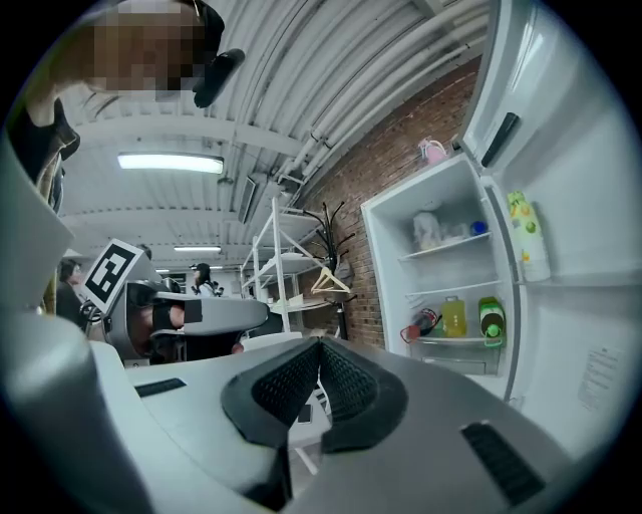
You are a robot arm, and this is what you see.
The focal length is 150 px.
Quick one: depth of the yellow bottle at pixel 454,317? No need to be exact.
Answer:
0.48 meters.
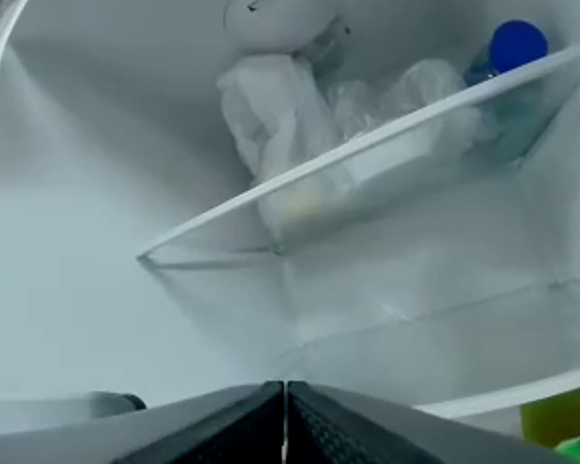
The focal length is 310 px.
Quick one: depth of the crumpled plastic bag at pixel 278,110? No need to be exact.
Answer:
0.32 meters.
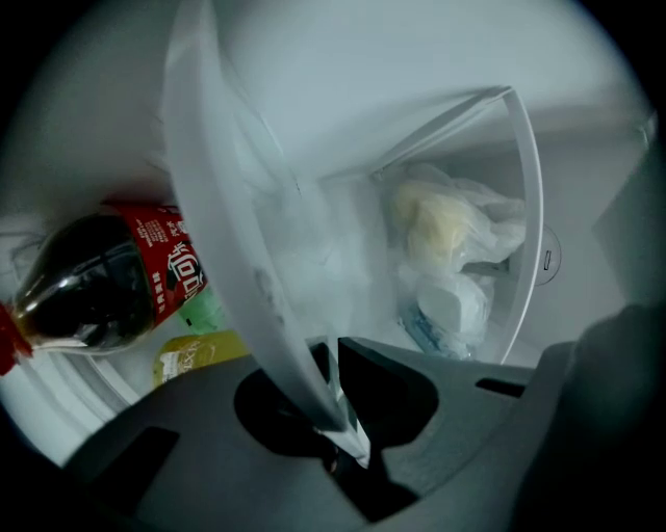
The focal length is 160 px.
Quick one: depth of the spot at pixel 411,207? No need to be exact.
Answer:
0.23 meters.
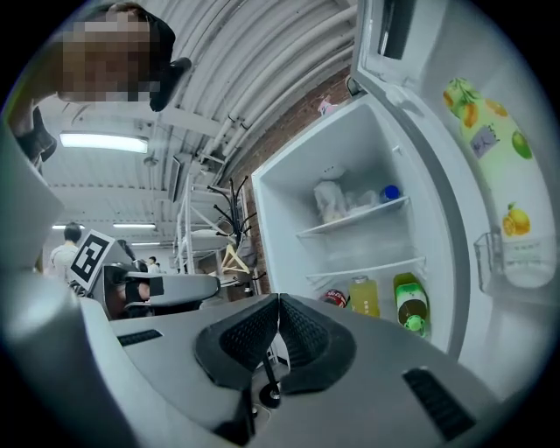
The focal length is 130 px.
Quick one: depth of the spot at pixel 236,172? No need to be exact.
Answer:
1.82 meters.
